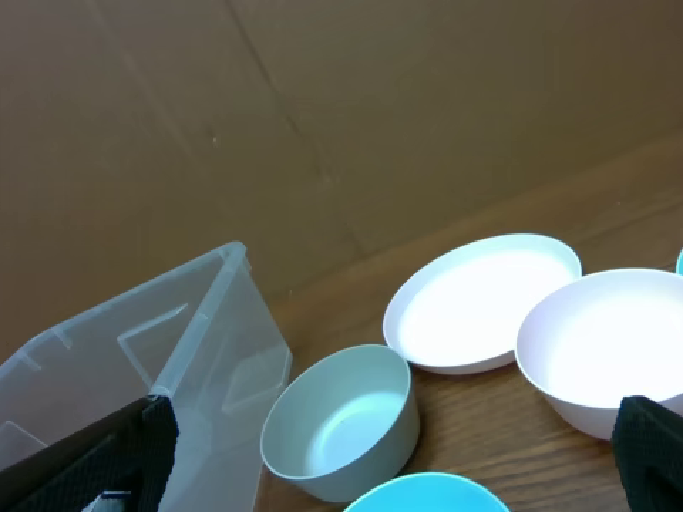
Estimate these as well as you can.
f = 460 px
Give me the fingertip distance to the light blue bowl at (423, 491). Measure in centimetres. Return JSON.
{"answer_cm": 17.6}
